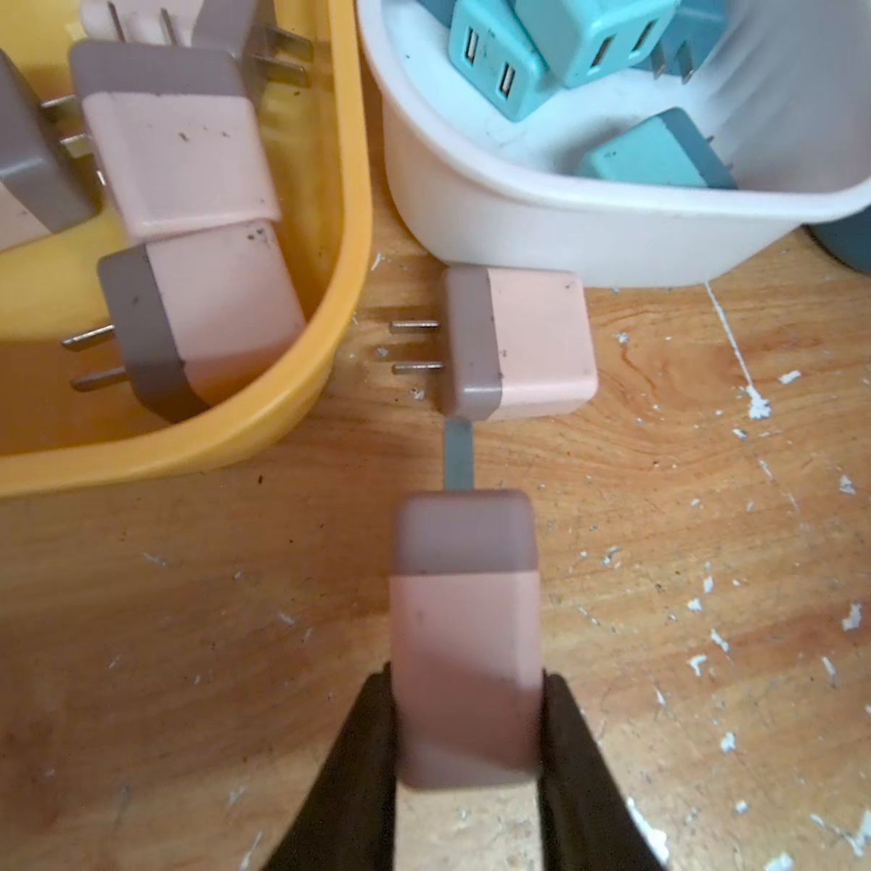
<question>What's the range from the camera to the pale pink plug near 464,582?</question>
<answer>8.1 centimetres</answer>
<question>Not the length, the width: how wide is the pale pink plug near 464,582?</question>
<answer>2.5 centimetres</answer>
